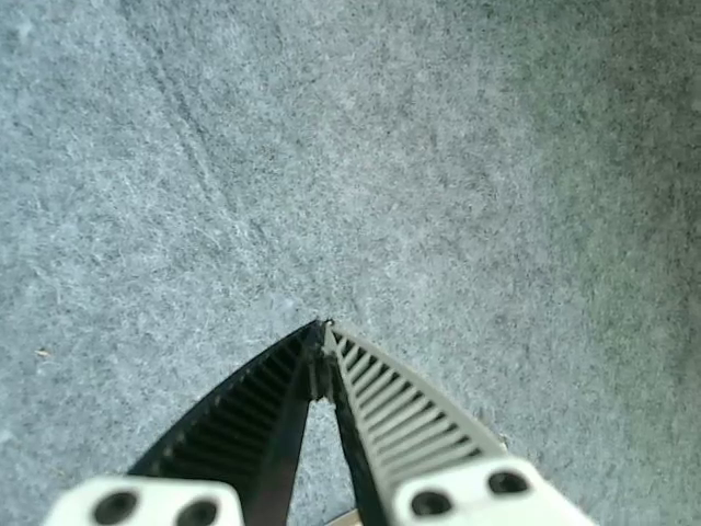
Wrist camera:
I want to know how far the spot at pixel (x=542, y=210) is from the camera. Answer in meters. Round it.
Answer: about 0.24 meters
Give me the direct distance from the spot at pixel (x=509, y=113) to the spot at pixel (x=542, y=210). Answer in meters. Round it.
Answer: about 0.05 meters
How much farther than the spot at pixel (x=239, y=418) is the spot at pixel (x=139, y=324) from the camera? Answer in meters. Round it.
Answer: about 0.08 meters
